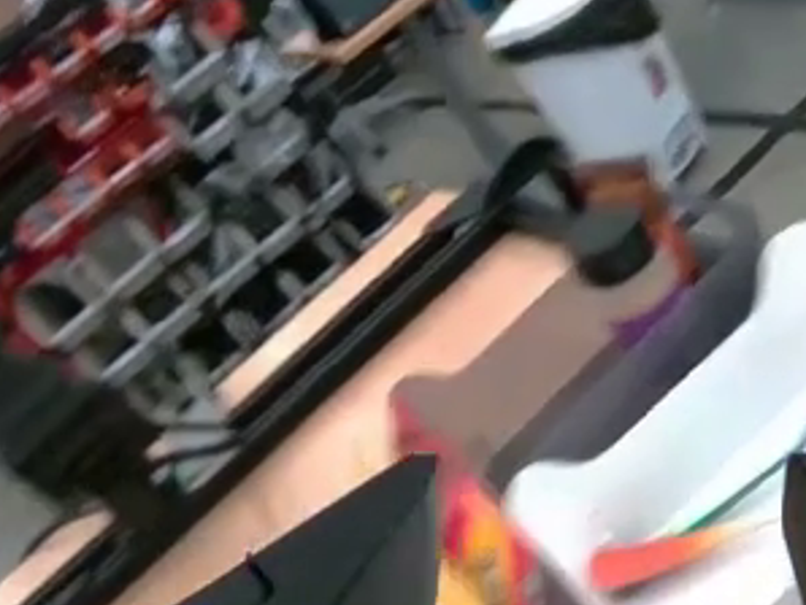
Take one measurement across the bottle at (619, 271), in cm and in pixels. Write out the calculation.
Real size ≈ 3.8 cm
Edge pixels: (592, 287), (660, 249)
Size in pixels = √((660 − 592)² + (287 − 249)²) = 78 px
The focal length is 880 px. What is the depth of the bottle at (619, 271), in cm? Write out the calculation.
Depth = focal length × real size / size in pixels = 880 × 3.8 / 78 = 42.9 cm
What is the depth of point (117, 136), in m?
2.076
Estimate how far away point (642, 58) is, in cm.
220.1
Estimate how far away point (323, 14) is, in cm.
217.8
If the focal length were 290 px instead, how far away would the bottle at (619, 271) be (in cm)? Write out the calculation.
Depth = focal length × real size / size in pixels = 290 × 3.8 / 78 = 14.1 cm
